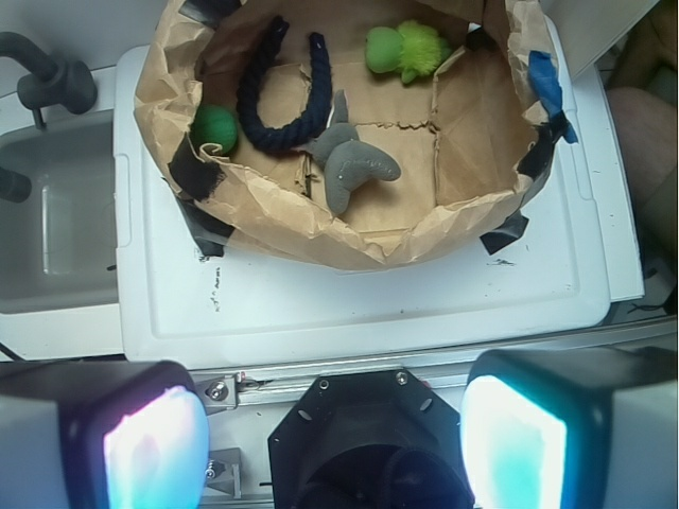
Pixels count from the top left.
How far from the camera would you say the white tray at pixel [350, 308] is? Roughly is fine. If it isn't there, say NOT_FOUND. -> Approximately 275 millimetres.
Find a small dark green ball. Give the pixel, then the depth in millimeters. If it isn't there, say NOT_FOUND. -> [214, 127], 263 millimetres
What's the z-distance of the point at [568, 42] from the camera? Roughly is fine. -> Somewhere near 281 millimetres.
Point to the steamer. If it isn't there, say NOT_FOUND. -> NOT_FOUND
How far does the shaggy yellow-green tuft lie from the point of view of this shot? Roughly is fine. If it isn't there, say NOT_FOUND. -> Estimated at 270 millimetres.
